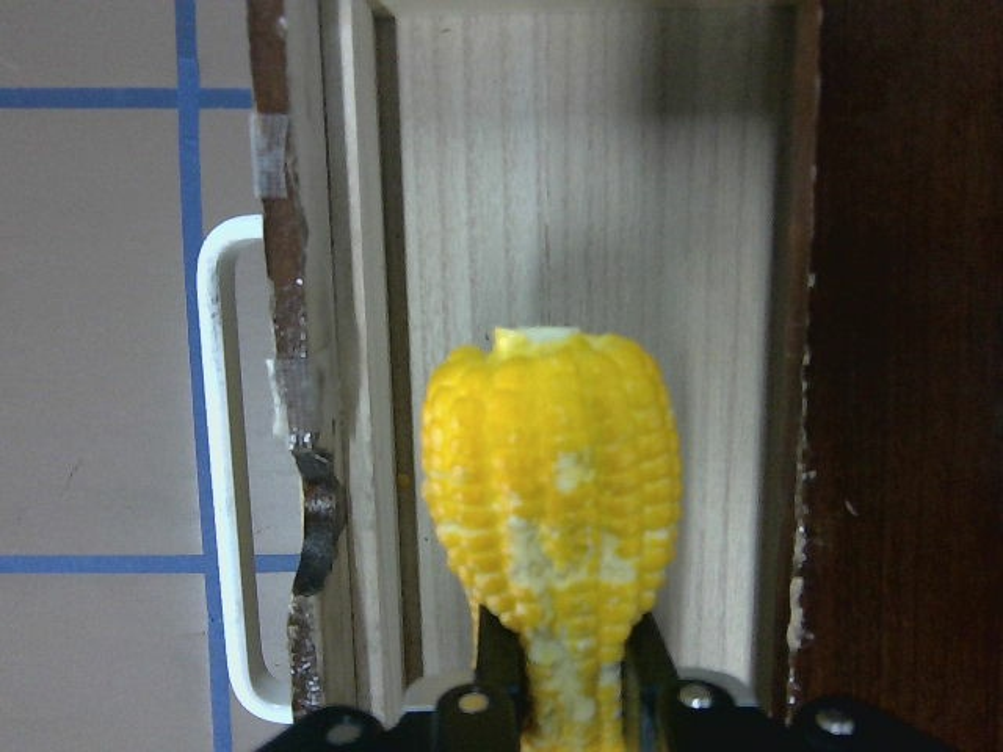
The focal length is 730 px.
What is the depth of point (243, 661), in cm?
24.4
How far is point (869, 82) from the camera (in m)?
0.162
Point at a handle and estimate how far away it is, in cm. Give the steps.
Pixel: (267, 696)
Edges: (227, 219), (257, 715)
Size in the image = sqrt((257 - 227)^2 + (715 - 219)^2) = 497 px
Actual size ≈ 16.3 cm
Distance from the camera = focal length * actual size / size in the image = 730 * 16.3 / 497 = 23.9 cm
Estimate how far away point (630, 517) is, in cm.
13.3
